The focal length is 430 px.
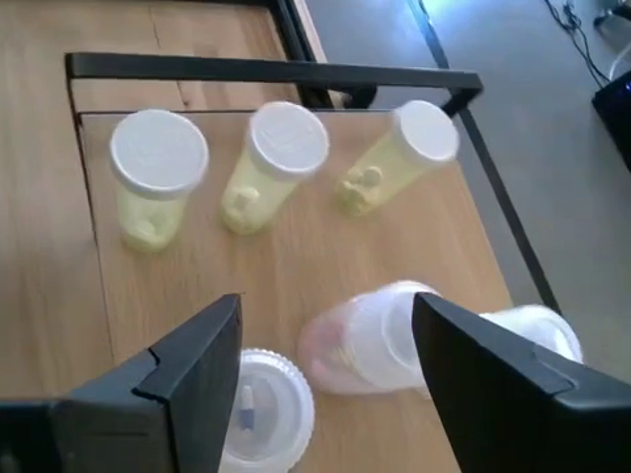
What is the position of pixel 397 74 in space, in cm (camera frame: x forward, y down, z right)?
(21.4, -8.1, 4.1)

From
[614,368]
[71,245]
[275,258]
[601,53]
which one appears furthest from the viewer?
[601,53]

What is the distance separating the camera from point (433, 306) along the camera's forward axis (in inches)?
3.80

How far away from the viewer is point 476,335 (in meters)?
0.080

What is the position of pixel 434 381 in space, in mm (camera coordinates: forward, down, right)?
(94, 32, 26)

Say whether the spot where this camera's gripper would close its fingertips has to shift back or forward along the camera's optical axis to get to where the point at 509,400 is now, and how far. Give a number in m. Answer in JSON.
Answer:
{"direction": "back", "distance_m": 0.041}

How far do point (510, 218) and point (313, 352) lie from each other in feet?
5.904

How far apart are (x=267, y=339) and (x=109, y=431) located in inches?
5.18

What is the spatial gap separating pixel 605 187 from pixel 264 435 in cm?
248.5

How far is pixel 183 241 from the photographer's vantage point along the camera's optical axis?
0.172 m

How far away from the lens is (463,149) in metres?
1.824

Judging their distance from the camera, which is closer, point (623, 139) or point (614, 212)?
point (614, 212)

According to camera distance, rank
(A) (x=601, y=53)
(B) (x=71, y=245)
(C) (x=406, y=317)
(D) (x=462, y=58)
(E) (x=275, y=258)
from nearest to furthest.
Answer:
(C) (x=406, y=317) → (E) (x=275, y=258) → (B) (x=71, y=245) → (D) (x=462, y=58) → (A) (x=601, y=53)

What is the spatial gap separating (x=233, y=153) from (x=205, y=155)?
7.3 centimetres

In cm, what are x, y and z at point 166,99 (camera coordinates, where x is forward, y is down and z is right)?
(35.6, -11.7, -12.8)

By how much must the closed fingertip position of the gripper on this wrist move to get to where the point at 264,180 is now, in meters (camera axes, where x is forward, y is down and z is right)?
(0.031, -0.037, -0.022)

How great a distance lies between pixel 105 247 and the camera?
0.159m

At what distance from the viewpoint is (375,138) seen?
232 mm

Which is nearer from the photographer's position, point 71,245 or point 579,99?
point 71,245

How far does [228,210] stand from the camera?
6.88 inches

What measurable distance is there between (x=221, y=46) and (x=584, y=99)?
2541mm

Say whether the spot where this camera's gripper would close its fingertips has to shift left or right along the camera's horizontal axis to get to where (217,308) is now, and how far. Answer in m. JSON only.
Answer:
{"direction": "left", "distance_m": 0.027}

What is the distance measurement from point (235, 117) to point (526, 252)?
1780mm

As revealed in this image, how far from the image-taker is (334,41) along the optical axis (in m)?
1.779

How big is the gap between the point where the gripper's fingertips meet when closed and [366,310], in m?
0.030

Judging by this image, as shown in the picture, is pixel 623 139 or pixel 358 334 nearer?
pixel 358 334

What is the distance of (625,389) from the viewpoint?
0.206ft
